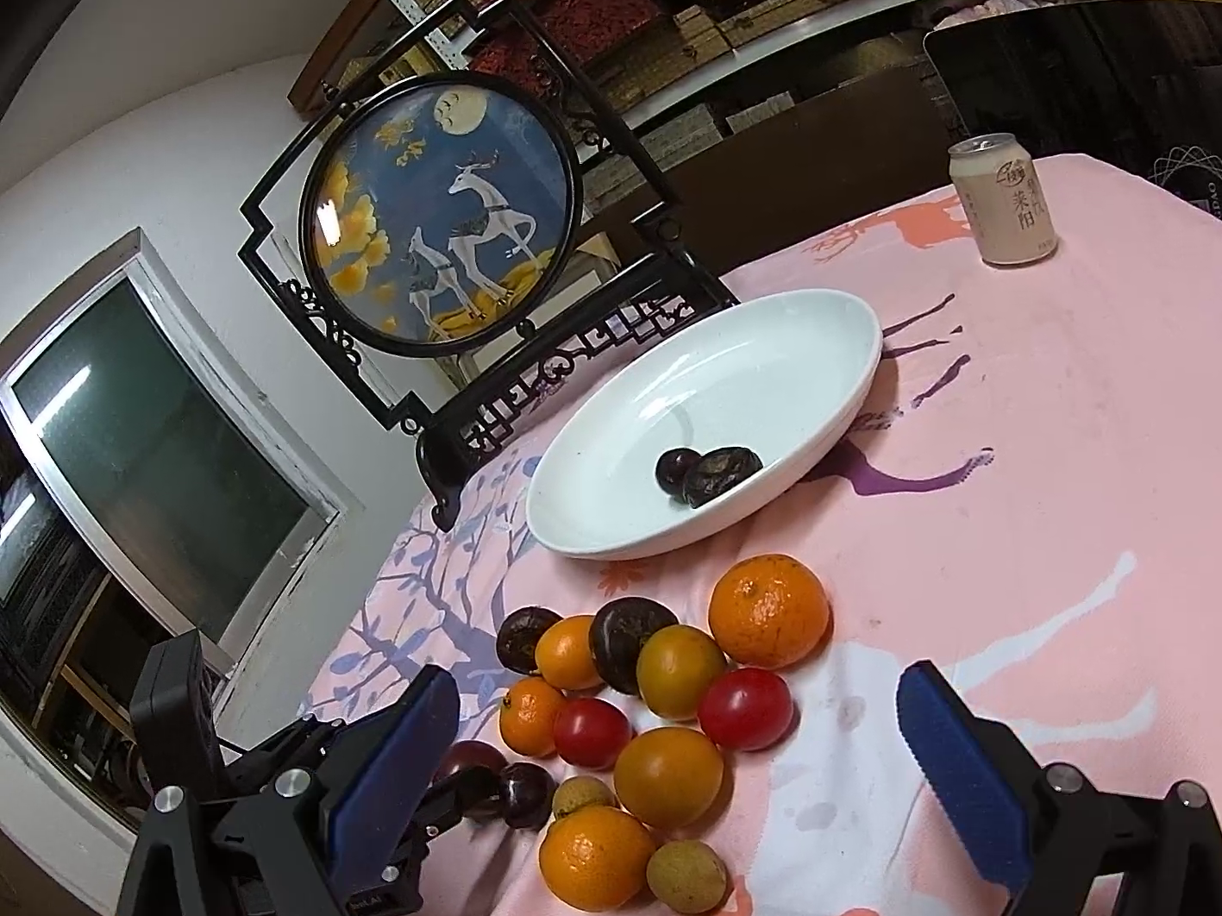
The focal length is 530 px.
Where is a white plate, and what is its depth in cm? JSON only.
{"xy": [773, 376], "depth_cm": 35.0}
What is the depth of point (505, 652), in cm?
25.5
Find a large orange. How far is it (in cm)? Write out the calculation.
Location: (767, 610)
Edge pixels: (726, 653), (810, 570)
Apparent size = √((810 - 726)² + (653 - 570)²) = 118 px
Real size ≈ 4.3 cm
Distance = focal length · real size / apparent size = 530 · 4.3 / 118 = 19.3 cm
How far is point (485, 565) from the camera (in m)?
0.409
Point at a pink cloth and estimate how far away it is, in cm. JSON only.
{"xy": [1099, 489], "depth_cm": 15.8}
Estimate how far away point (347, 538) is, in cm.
121.8
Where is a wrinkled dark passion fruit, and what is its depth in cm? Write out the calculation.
Location: (624, 622)
Edge pixels: (603, 678), (647, 598)
Apparent size = √((647 - 603)² + (678 - 598)²) = 91 px
Real size ≈ 3.9 cm
Distance = focal length · real size / apparent size = 530 · 3.9 / 91 = 22.7 cm
